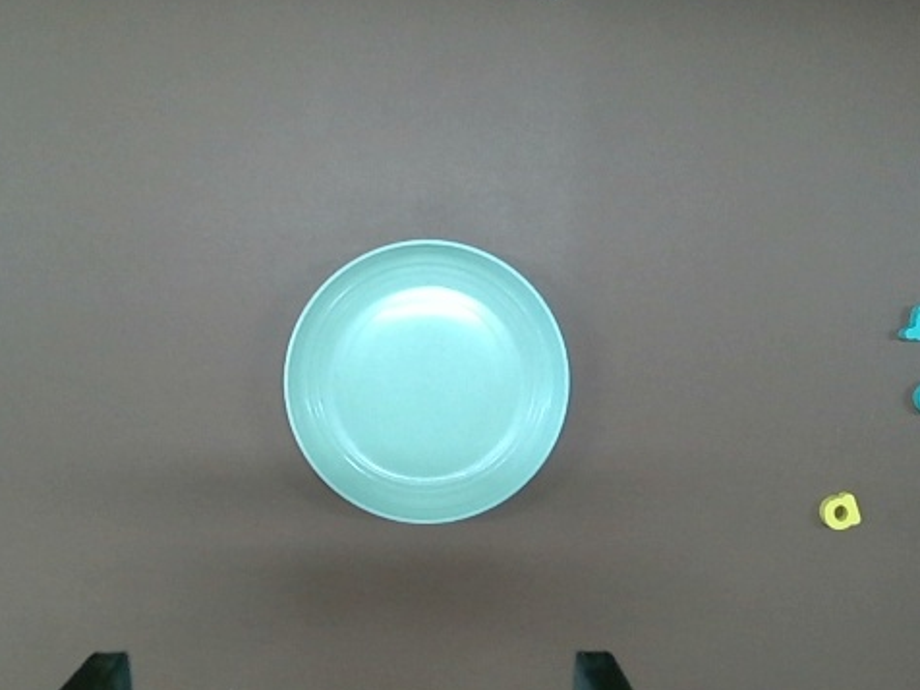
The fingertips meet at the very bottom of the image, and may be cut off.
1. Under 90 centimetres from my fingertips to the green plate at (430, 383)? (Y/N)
Y
